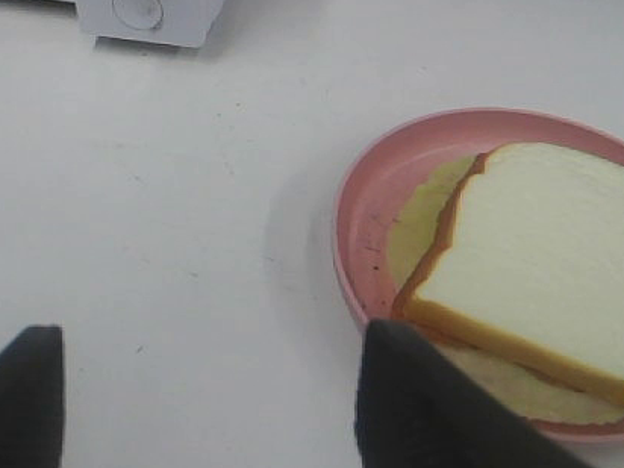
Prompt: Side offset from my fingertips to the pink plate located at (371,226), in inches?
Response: right: 4.0

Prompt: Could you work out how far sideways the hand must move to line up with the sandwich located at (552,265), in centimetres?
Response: right: 17.0

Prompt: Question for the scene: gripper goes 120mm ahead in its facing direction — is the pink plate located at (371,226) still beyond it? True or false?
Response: true

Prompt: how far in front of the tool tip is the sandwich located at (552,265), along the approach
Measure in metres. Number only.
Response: 0.225

